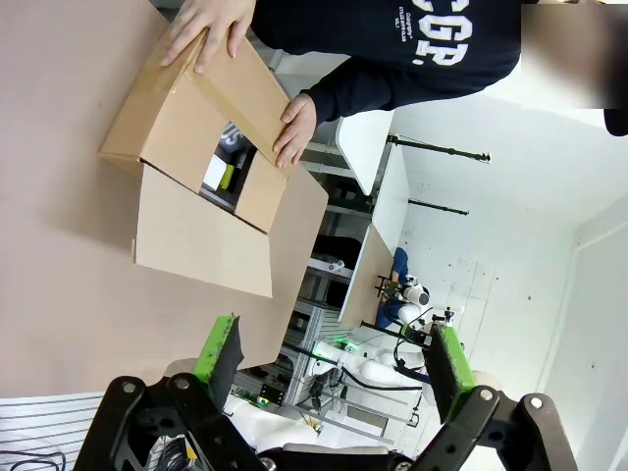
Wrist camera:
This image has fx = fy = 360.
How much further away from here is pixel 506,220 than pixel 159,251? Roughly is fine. 262 cm
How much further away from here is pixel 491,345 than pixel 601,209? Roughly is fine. 51 cm
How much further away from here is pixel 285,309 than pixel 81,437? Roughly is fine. 52 cm
